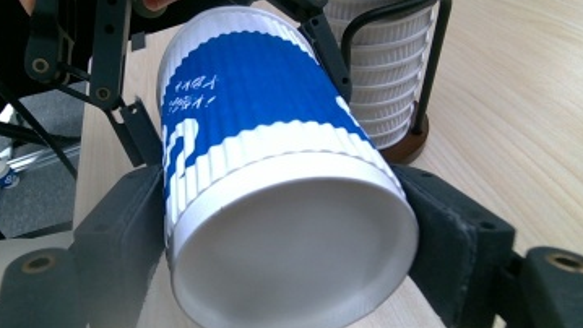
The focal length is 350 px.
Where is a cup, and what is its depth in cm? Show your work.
Location: (293, 228)
Edge pixels: (164, 179), (386, 167)
Span in pixels = √((386 - 164)² + (179 - 167)²) = 222 px
Actual span ≈ 5.0 cm
Depth = focal length · actual span / span in pixels = 350 · 5.0 / 222 = 7.9 cm
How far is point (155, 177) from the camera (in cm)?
9.2
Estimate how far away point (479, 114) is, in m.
0.296
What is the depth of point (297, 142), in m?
0.071
